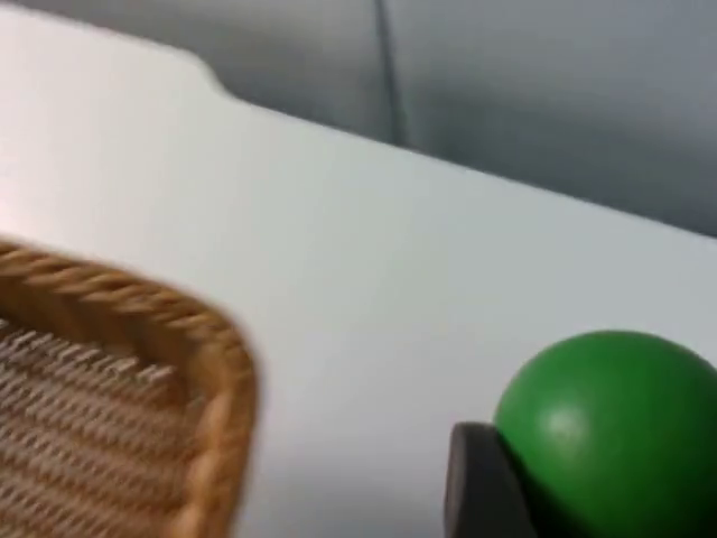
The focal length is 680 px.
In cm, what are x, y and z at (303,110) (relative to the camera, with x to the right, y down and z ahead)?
(-4.8, -15.6, 59.9)

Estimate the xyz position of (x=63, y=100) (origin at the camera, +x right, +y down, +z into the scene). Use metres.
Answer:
(-0.217, -0.139, 0.509)

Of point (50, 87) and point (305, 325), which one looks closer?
point (305, 325)

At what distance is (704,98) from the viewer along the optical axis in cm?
41.3

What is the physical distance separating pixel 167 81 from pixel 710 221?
415mm

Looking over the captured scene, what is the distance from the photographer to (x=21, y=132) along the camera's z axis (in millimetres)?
498

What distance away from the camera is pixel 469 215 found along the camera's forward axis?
1.467ft

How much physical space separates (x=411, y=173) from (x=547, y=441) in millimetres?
375

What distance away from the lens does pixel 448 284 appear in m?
0.427

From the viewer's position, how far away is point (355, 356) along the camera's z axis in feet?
1.347

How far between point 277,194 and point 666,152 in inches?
10.44

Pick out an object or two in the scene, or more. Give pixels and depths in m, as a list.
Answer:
- green ball [611, 430]: 0.099 m

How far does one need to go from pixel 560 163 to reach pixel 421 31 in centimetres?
14.9

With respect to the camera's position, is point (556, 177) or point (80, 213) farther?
point (556, 177)

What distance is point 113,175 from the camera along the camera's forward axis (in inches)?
18.78

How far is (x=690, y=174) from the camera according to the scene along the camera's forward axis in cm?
47.7

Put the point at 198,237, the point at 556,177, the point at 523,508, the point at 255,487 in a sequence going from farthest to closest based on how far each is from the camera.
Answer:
the point at 556,177, the point at 198,237, the point at 255,487, the point at 523,508

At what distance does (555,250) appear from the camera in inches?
17.03
